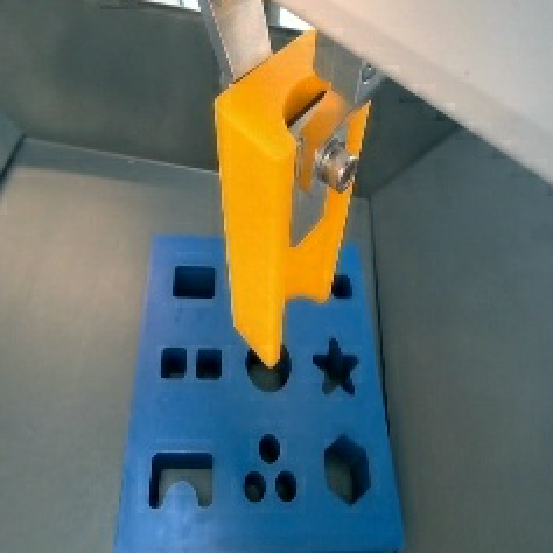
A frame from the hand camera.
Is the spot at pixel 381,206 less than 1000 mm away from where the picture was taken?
yes

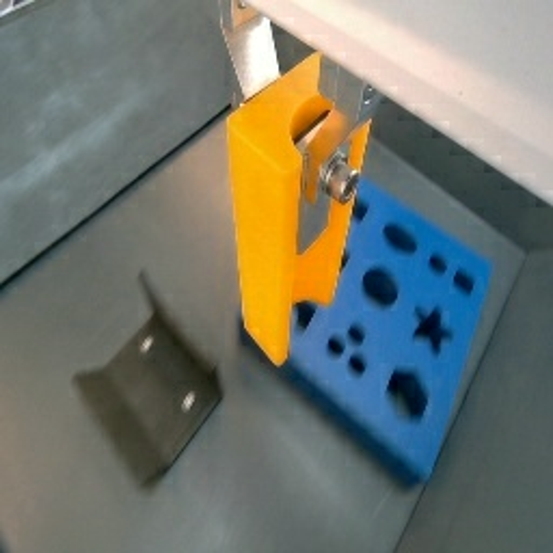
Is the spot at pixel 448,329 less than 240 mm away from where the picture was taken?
no

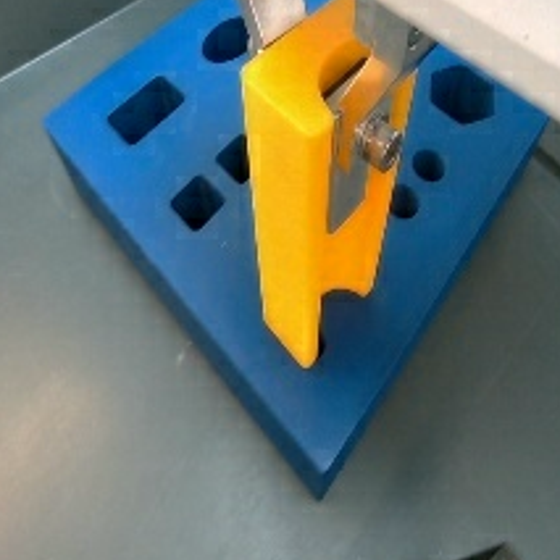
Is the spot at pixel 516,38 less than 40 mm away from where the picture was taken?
no

